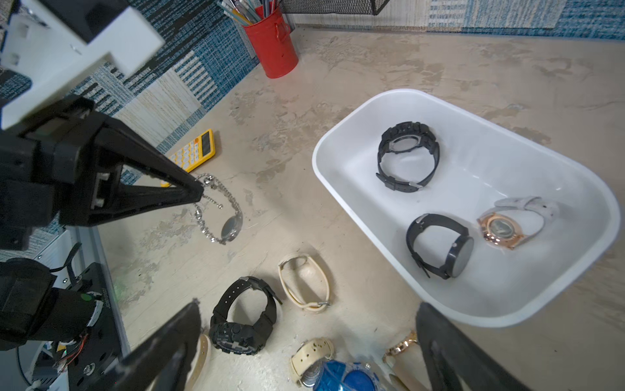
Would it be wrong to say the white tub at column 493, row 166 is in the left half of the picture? yes
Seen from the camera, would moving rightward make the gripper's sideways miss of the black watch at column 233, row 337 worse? yes
